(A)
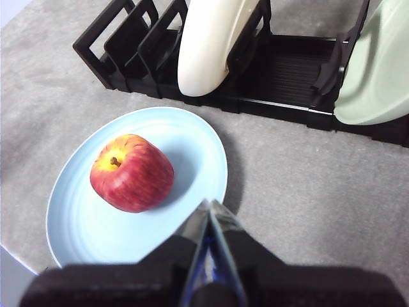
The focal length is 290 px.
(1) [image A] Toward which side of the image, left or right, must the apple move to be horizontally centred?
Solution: Right
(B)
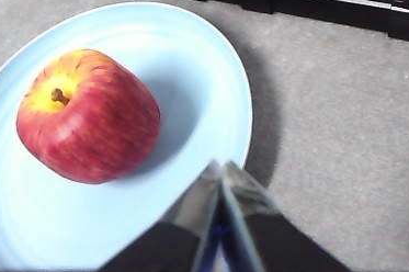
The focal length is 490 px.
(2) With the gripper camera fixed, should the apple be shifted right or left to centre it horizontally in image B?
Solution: Right
